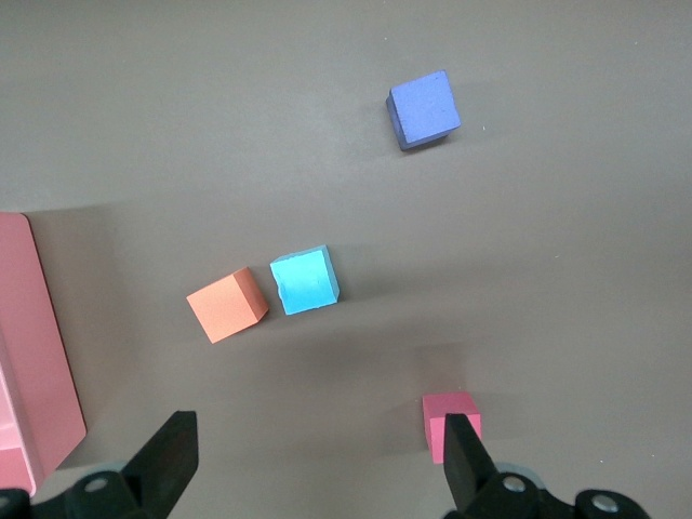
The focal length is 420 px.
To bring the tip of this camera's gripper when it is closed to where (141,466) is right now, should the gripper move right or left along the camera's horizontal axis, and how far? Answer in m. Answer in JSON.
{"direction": "left", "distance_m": 0.047}

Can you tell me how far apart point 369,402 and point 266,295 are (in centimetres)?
19.1

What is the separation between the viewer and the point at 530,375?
0.53m

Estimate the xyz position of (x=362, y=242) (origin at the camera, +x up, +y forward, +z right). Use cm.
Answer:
(2.6, 50.8, 1.6)

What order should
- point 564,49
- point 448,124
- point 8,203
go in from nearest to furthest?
point 448,124, point 564,49, point 8,203

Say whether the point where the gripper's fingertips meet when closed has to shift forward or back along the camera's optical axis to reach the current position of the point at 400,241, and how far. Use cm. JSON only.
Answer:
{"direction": "forward", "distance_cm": 34.3}

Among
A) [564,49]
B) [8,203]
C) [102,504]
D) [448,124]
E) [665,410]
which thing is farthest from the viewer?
[665,410]

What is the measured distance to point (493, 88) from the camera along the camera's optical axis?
0.48 metres

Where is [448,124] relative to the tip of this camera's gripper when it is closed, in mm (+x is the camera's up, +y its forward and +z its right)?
(205, 263, 111)

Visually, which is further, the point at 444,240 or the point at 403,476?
the point at 403,476

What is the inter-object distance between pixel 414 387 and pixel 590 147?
14.17 inches

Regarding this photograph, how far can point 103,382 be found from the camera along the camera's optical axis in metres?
0.54

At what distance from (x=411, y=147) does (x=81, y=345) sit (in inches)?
18.99

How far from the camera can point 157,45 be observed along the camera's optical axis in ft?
1.56

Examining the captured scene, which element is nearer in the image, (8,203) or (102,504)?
(102,504)

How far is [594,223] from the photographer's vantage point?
0.50 metres

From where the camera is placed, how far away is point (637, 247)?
506 mm

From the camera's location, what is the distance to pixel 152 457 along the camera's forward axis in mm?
117

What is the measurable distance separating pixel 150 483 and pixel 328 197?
0.41m

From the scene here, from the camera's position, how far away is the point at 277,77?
47.9 centimetres

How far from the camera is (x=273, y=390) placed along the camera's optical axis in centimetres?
54.0

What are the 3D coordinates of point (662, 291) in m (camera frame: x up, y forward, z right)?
(-0.034, 0.514, 0.387)

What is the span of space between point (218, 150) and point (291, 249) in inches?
5.65

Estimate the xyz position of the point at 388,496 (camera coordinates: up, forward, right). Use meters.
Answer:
(-0.314, 0.563, 0.053)

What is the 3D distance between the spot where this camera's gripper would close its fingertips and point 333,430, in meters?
0.41

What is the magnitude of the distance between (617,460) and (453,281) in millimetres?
332
